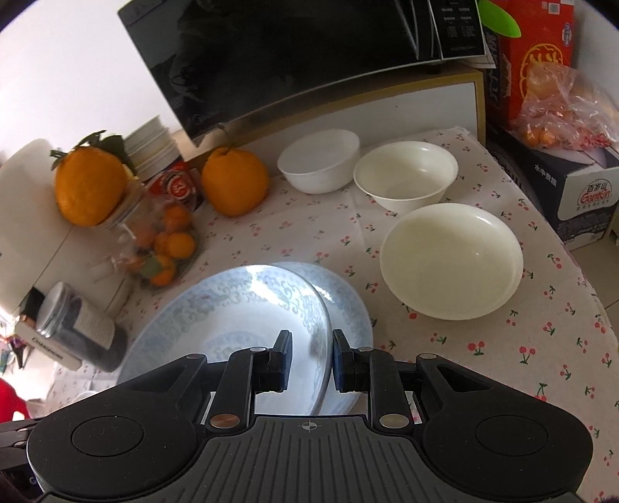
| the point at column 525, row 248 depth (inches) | 8.6 |
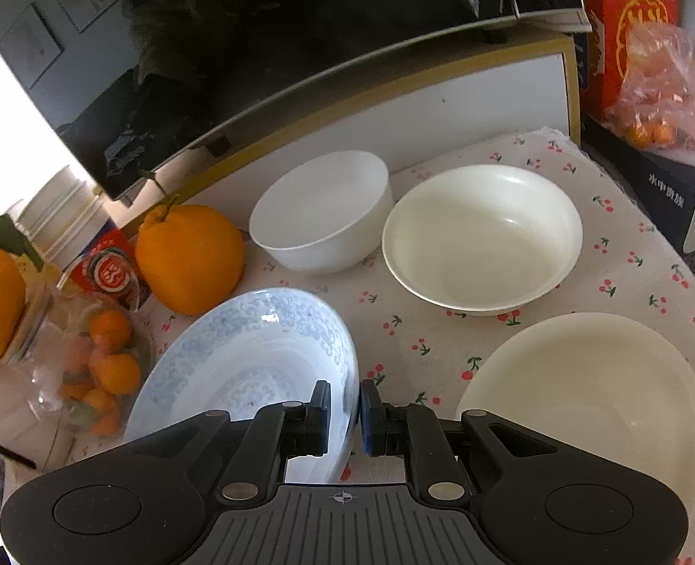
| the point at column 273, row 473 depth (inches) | 2.4 |
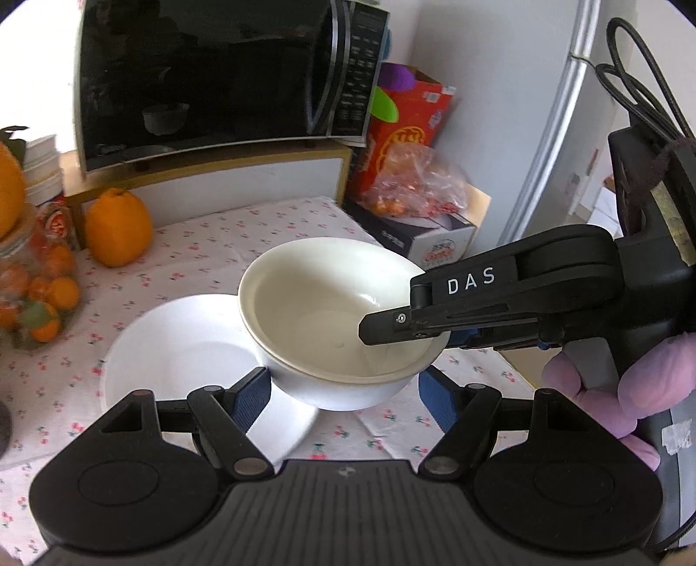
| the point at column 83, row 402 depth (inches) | 8.1 |
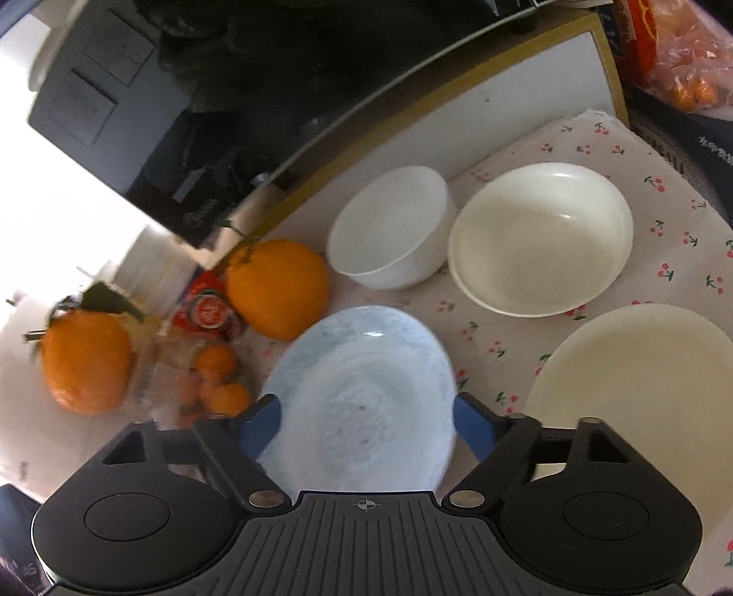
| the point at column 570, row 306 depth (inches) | 5.8 |
